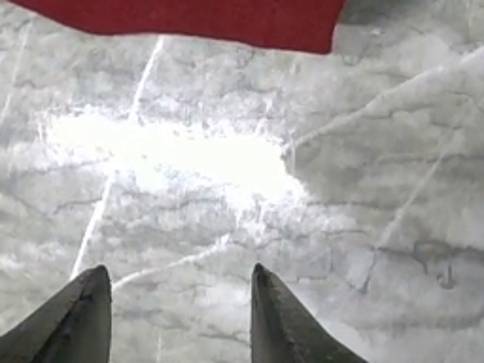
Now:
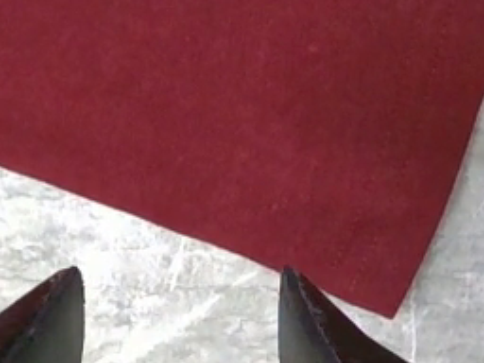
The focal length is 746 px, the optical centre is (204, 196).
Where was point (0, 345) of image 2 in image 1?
on the gripper
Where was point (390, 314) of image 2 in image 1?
out of view
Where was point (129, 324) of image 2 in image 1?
out of view
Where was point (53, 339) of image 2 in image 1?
on the gripper
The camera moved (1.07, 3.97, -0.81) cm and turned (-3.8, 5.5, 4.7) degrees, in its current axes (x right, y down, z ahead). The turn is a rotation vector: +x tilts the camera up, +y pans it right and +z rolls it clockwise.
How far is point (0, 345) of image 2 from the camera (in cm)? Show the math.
In image 1: it moves with the camera, so can't triangulate
Depth by eye ≈ 10.3 cm
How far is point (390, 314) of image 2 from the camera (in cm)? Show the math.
In image 1: out of view, so can't triangulate
Depth by eye ≈ 21.2 cm
